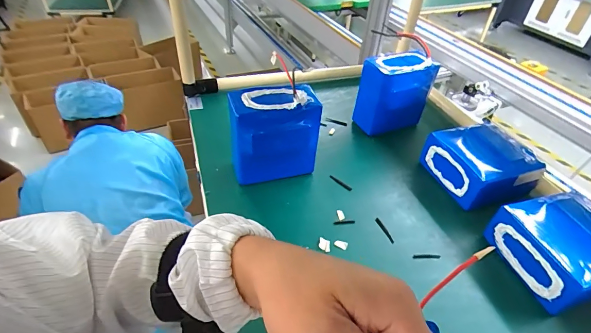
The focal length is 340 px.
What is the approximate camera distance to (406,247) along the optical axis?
0.546 meters

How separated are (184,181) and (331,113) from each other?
0.591 meters

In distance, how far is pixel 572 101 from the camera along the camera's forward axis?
3.889 ft

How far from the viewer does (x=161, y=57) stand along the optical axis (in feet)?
7.527

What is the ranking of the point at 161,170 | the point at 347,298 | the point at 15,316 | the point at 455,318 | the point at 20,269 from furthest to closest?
the point at 161,170, the point at 455,318, the point at 20,269, the point at 15,316, the point at 347,298

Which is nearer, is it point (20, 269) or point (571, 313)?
point (20, 269)

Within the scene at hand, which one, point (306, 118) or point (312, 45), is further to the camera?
point (312, 45)

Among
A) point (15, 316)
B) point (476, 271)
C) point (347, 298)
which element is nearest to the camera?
point (347, 298)

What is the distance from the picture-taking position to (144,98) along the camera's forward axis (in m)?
1.966

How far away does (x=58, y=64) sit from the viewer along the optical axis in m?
2.189

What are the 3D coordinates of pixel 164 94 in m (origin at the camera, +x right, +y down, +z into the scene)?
(-0.751, -0.416, 1.985)

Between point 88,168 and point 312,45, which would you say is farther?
point 312,45

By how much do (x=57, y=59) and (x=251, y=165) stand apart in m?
2.265

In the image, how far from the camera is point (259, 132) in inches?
21.29

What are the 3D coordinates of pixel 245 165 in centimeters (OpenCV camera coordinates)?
(-8.7, -0.2, 60.1)

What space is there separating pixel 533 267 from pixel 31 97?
87.69 inches

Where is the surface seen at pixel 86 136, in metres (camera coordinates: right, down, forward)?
(-0.589, -0.085, 0.972)

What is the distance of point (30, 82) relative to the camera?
1.774 m

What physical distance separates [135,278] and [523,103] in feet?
4.972

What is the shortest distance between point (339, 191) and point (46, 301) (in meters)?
0.471

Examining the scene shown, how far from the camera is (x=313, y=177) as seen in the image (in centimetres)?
65.8

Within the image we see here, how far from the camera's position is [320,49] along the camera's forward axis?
100.96 inches

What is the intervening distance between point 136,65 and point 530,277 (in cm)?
247.4
